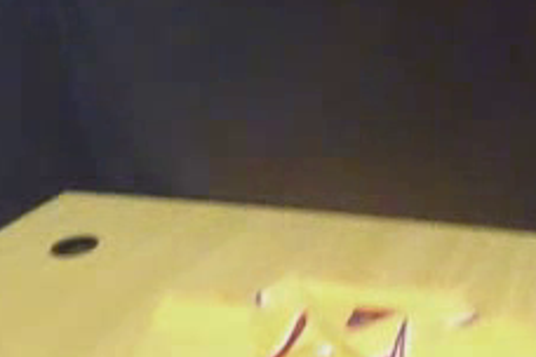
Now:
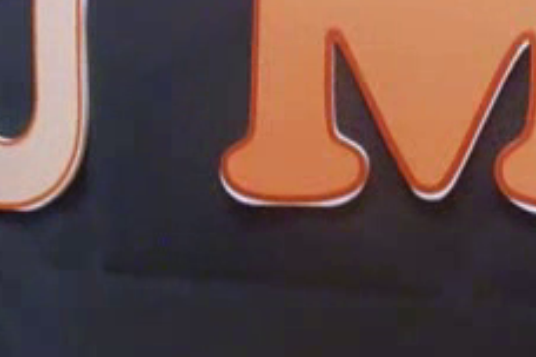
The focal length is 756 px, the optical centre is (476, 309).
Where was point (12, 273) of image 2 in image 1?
out of view
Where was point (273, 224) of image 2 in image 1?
out of view
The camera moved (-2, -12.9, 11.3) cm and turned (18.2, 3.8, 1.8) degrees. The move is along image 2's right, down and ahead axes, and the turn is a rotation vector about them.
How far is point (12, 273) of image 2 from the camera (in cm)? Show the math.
In image 1: out of view, so can't triangulate
Depth: about 59.8 cm
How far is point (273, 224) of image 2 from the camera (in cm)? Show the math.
In image 1: out of view, so can't triangulate
Depth: about 53.2 cm
